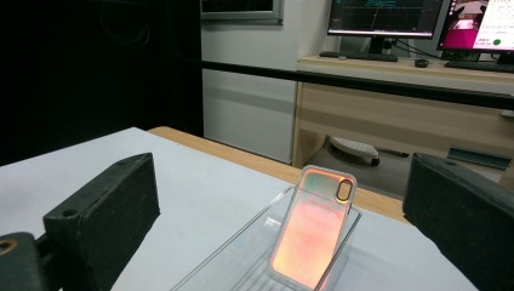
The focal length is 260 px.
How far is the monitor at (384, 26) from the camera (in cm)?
145.1
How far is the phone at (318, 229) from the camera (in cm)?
31.5
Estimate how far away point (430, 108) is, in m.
1.214
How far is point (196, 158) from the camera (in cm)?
59.3
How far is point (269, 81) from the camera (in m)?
1.614
